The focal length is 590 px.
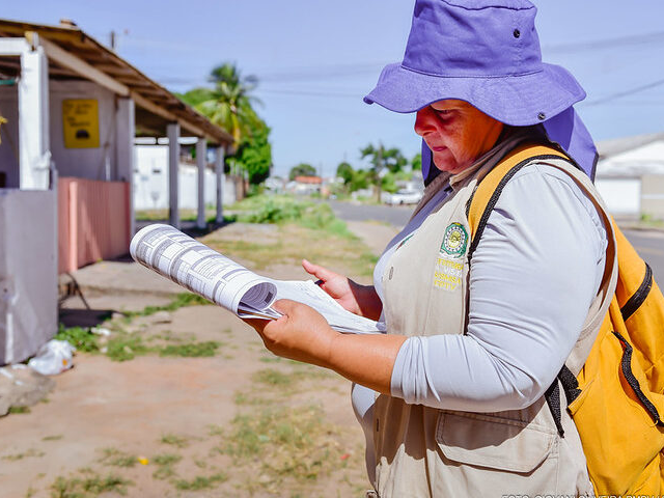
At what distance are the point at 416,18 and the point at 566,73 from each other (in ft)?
1.16

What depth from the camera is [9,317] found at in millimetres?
4892

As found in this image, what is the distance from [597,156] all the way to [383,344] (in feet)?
2.27

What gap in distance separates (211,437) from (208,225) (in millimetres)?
16119

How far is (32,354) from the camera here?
5210 millimetres

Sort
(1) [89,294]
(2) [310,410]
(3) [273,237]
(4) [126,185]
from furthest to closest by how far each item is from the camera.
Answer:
(3) [273,237], (4) [126,185], (1) [89,294], (2) [310,410]

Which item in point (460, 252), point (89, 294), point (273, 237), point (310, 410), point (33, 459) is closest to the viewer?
point (460, 252)

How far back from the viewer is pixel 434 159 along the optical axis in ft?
4.52

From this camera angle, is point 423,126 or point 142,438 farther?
point 142,438

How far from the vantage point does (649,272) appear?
1256mm

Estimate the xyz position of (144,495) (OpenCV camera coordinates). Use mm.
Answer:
(-1006, 1324, 3140)

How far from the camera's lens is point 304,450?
368cm

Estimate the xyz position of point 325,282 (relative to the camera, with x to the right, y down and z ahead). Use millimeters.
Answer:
(-21, 101, 1765)

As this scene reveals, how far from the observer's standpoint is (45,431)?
3.88 meters

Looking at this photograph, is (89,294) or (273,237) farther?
(273,237)

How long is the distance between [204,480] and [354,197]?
7195 cm

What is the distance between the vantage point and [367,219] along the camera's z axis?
29636mm

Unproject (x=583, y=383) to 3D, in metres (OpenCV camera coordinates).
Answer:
(0.49, 0.26, 1.18)

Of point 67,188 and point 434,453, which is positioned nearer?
point 434,453

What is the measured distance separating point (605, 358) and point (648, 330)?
13cm

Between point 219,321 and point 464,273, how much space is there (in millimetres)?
6381

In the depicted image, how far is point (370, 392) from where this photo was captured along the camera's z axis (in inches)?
63.3

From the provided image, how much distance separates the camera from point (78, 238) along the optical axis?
9.31m
